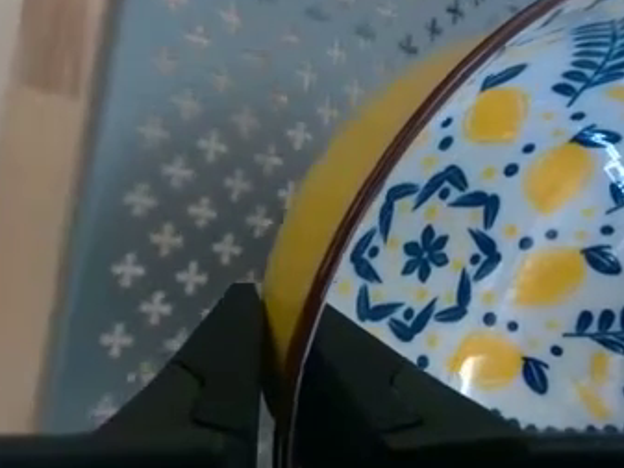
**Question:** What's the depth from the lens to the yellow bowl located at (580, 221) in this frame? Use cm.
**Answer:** 15.4 cm

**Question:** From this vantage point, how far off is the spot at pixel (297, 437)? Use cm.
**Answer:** 8.7 cm

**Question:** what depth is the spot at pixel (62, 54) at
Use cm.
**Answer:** 24.5 cm

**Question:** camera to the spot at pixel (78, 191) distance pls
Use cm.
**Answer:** 12.9 cm

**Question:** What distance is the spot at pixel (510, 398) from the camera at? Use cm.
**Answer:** 15.6 cm

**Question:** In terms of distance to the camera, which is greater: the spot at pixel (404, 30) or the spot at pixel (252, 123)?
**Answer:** The spot at pixel (404, 30)

